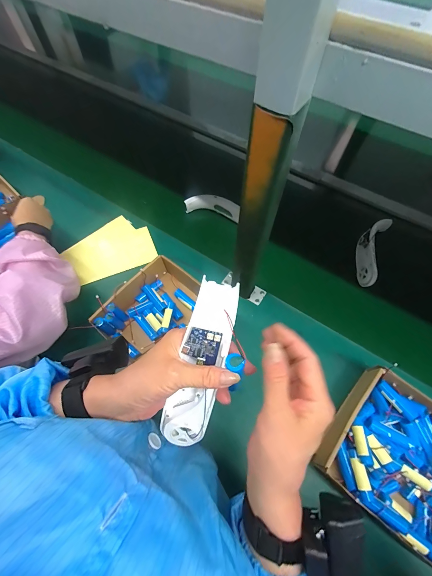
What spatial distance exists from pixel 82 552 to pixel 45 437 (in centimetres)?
7.7

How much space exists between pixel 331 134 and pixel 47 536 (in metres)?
1.639

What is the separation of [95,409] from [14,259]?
1.125ft

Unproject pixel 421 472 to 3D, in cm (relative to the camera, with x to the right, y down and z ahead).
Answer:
(30.4, 27.3, 37.9)

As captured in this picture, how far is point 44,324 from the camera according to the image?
0.402 meters

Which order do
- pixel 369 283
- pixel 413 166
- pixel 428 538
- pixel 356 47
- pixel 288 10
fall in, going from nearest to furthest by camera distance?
pixel 288 10 → pixel 356 47 → pixel 428 538 → pixel 369 283 → pixel 413 166

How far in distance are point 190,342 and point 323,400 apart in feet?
0.416

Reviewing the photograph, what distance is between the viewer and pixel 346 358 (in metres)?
0.482

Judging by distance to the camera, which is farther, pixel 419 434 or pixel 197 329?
pixel 419 434

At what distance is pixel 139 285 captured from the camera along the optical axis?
52.5cm

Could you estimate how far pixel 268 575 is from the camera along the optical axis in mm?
203

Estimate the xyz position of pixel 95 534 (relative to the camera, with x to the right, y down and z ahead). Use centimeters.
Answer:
(-7.5, 15.4, 16.0)

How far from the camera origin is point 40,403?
0.236 metres

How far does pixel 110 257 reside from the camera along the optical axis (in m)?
0.643

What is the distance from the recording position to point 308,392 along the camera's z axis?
214mm

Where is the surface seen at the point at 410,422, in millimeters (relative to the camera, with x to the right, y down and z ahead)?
(308, 213, 404)

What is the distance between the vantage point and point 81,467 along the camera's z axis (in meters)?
0.184

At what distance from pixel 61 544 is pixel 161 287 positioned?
1.452 feet

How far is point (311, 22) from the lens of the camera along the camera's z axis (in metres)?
0.165

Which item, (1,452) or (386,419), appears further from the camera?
(386,419)

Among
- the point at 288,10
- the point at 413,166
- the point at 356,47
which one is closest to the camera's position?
the point at 288,10

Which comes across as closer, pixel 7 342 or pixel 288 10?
pixel 288 10

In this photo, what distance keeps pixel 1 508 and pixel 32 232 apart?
18.74 inches
